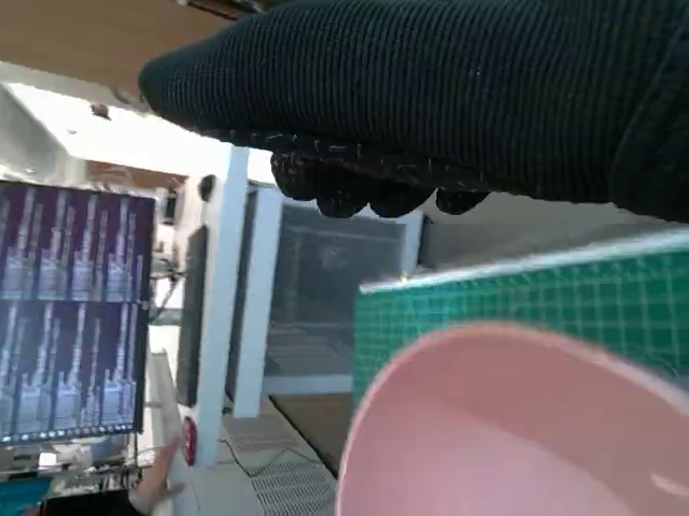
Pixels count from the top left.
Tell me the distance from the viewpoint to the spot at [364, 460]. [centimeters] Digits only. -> 18.4
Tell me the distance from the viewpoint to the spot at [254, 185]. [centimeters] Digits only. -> 75.1
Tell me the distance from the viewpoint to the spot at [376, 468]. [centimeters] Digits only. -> 18.5
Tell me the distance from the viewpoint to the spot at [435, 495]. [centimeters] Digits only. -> 18.4
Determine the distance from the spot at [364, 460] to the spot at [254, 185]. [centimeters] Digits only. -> 62.6
